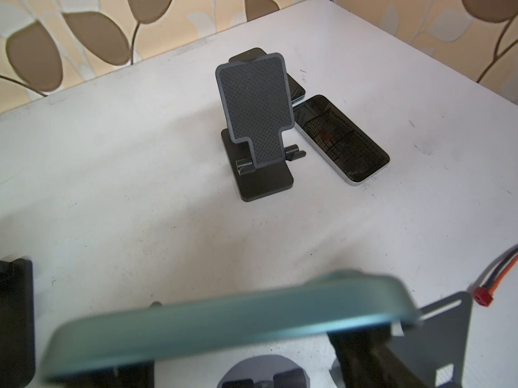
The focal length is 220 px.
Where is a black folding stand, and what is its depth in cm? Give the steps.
Pixel: (253, 84)
Opposite edges: (244, 61), (274, 192)
Apparent size = sqrt((274 - 244)^2 + (192 - 61)^2) = 134 px
Real size ≈ 13.7 cm
Depth = focal length * real size / apparent size = 220 * 13.7 / 134 = 22.5 cm
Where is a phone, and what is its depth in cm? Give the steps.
Pixel: (339, 140)
Opposite edges: (301, 102), (373, 173)
Apparent size = sqrt((373 - 301)^2 + (173 - 102)^2) = 101 px
Real size ≈ 14.4 cm
Depth = focal length * real size / apparent size = 220 * 14.4 / 101 = 31.4 cm
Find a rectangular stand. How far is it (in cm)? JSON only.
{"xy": [270, 179], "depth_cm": 27.3}
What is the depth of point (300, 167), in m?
0.290
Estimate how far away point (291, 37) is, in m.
0.444
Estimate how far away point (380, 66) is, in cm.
39.2
